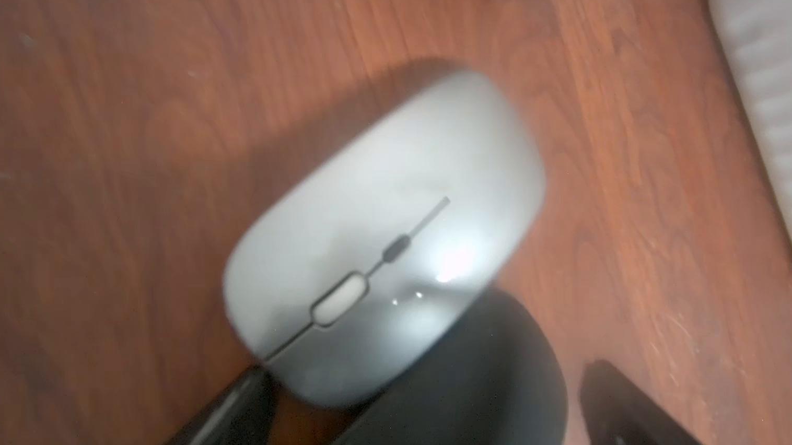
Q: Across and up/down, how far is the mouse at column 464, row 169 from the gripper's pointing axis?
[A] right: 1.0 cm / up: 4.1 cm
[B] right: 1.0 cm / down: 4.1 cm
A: [A]
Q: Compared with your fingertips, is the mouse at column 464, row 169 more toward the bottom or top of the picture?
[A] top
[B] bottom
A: [A]
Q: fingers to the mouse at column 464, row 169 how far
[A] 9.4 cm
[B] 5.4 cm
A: [B]
